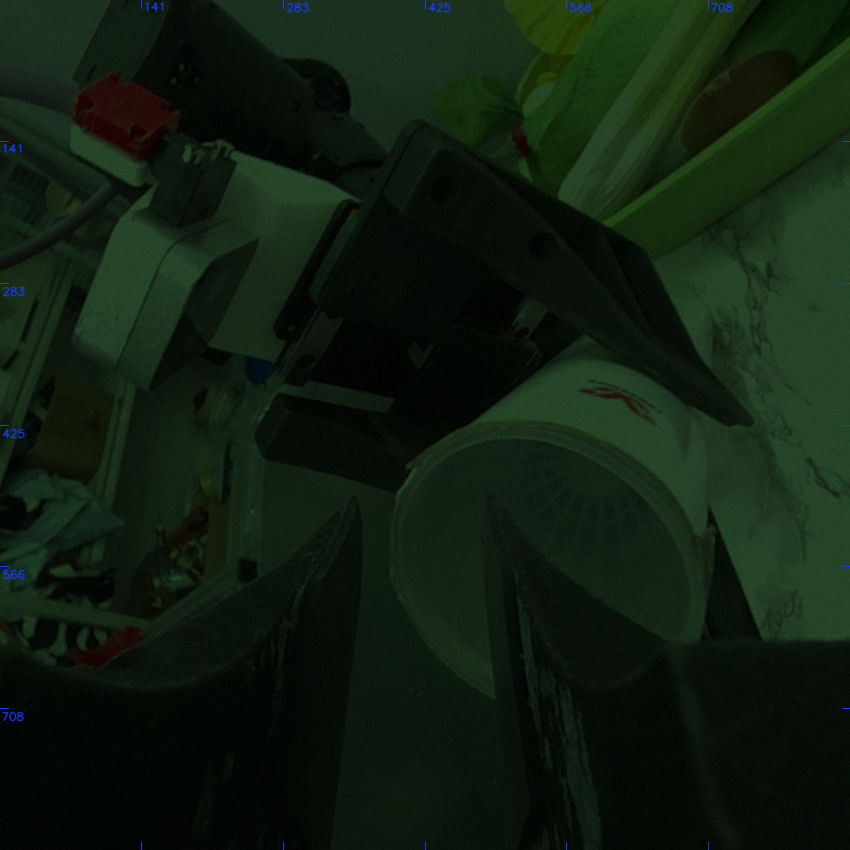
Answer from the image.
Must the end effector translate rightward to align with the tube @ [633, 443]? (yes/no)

Yes

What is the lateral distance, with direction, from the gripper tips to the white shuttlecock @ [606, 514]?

Right 5.0 centimeters

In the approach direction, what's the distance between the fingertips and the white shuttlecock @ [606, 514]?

Roughly 2.6 centimeters

